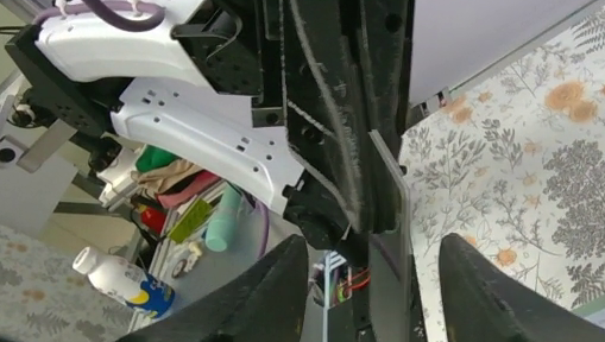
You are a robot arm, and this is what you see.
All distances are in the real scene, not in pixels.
How far do you reckon the point at (536, 124) is from the point at (61, 203)? Tell me briefly.
About 257.5 centimeters apart.
I'd like the distance from the camera to the point at (260, 197). Tell me briefly.
About 54.3 centimeters from the camera.
At what distance from the camera does the point at (61, 203) appear? Tell me briefly.
That's 268.9 centimeters.
Between the point at (386, 26) and the point at (20, 159), what's the distance? Tell me briefly.
Just about 82.3 centimeters.
